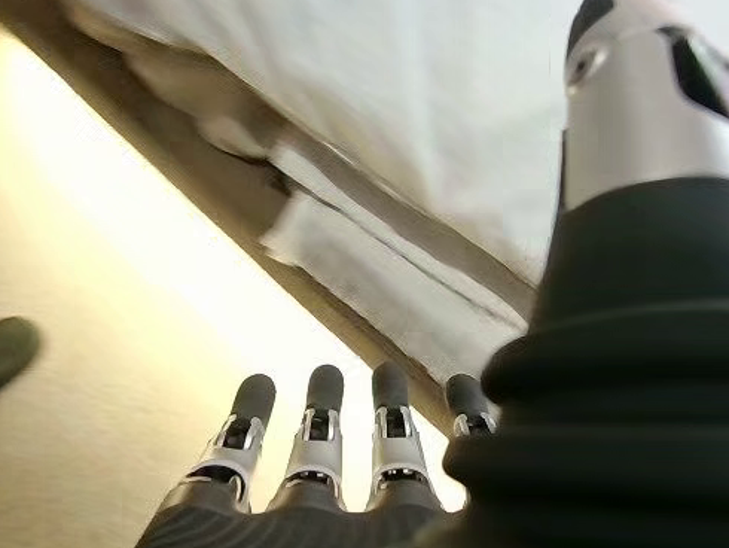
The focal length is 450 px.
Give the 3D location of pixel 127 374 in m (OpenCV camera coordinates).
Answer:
(-0.236, 0.099, 0.444)

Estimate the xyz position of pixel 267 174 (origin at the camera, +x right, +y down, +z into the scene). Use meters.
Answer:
(-0.076, -0.077, 0.346)

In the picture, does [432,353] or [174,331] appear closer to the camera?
[432,353]

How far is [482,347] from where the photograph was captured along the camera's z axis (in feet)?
0.997

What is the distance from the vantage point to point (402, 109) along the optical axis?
22.1 centimetres

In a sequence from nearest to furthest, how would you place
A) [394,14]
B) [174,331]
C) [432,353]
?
[394,14], [432,353], [174,331]

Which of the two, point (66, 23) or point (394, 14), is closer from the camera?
point (394, 14)

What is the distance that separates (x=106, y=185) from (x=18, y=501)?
1.052 feet

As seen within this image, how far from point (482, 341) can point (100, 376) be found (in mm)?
364

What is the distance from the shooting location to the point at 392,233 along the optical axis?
29.5cm

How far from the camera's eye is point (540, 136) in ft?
0.691

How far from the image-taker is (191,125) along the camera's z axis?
0.360m

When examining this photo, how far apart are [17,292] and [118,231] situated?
111mm

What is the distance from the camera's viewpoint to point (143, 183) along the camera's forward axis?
1.689 feet

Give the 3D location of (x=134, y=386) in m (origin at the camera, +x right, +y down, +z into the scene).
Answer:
(-0.227, 0.111, 0.441)

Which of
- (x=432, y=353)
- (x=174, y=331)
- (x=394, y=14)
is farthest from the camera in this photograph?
(x=174, y=331)

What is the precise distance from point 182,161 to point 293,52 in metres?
0.184

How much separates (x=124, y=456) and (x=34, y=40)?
0.388 m

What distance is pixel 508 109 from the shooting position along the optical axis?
0.690 ft

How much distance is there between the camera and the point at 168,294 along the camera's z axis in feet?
1.587

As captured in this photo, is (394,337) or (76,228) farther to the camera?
(76,228)

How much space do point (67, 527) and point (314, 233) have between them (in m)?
0.332

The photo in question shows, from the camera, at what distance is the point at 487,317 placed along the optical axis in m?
0.292
